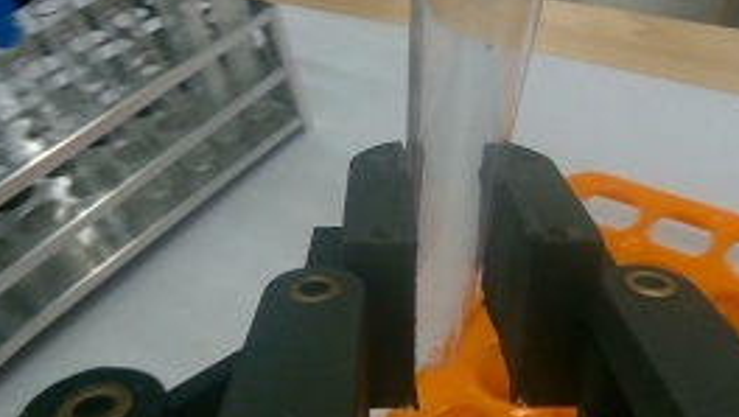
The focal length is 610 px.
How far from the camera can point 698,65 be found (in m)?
0.350

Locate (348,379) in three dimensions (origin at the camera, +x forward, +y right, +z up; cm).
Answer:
(5.9, -0.2, -1.6)

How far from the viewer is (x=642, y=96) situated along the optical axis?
30.8cm

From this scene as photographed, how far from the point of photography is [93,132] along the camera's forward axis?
238mm

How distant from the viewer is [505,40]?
6.1cm

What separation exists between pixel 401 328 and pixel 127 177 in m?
0.209

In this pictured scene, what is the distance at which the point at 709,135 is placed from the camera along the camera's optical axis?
0.913 feet

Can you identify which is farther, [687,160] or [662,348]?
[687,160]

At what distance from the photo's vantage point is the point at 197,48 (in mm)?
266

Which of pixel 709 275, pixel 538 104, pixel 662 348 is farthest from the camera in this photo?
pixel 538 104

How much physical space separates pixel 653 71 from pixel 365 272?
338 mm

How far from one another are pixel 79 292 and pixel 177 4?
4.93 inches

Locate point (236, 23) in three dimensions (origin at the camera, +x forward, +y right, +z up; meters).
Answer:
(0.276, -0.059, 0.083)

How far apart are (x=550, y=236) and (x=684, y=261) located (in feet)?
0.398

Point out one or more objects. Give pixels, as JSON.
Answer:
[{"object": "tube", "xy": [468, 76]}]

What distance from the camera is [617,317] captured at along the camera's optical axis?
6.8cm

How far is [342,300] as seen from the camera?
71mm

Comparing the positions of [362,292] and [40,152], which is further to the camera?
[40,152]
